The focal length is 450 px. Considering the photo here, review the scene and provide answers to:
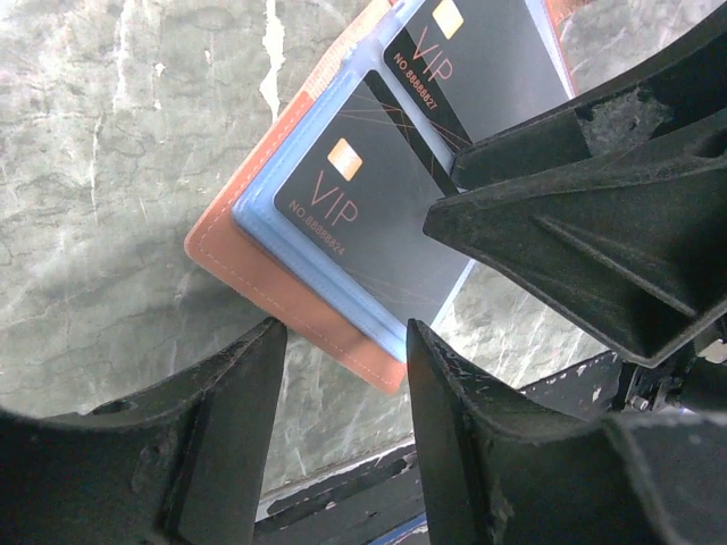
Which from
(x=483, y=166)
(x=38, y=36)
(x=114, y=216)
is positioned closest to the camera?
(x=38, y=36)

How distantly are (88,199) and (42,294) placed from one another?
29mm

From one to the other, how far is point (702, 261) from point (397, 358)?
0.100 m

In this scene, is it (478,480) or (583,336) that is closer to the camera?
(478,480)

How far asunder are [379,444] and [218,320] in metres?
0.109

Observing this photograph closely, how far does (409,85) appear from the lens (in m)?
0.145

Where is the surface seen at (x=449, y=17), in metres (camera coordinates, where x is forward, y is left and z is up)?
(0.146, -0.029, 0.085)

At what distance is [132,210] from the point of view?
0.407 ft

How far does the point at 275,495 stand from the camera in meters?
0.188

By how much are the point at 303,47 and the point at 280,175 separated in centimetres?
4.2

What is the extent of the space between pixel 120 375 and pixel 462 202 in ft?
0.388

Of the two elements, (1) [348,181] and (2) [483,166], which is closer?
(1) [348,181]

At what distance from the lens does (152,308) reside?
13.6 centimetres

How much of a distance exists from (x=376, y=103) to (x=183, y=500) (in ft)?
0.385

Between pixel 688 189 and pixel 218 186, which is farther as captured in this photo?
pixel 218 186

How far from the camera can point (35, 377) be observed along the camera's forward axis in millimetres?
125

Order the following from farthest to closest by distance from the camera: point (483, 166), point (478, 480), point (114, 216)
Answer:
point (483, 166) → point (114, 216) → point (478, 480)

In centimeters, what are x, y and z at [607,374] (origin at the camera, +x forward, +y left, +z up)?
(32.1, -17.8, -7.2)

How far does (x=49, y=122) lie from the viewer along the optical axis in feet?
0.354

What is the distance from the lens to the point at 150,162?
12.3cm

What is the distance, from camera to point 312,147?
12.9cm

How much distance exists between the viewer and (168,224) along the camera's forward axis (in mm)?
130

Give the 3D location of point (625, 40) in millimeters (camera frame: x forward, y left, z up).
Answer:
(212, -127, 113)
